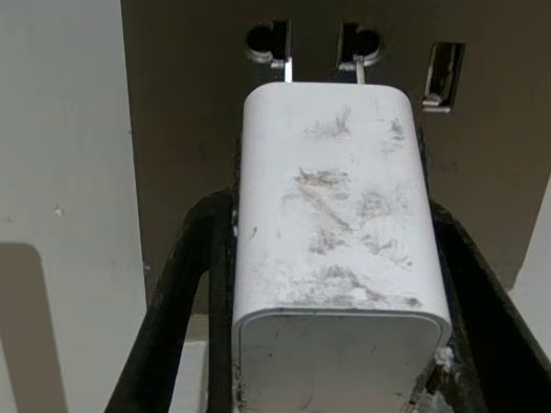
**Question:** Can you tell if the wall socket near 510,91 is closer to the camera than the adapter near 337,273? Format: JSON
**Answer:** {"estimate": false}

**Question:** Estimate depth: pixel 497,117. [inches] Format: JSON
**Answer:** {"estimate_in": 5.3}

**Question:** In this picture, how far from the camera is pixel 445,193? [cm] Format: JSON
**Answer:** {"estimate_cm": 14.3}

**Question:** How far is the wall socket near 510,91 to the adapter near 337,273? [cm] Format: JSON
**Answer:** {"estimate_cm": 6.1}

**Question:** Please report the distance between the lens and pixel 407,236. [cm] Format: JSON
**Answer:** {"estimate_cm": 9.8}

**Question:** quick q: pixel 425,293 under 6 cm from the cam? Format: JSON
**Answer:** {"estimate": false}

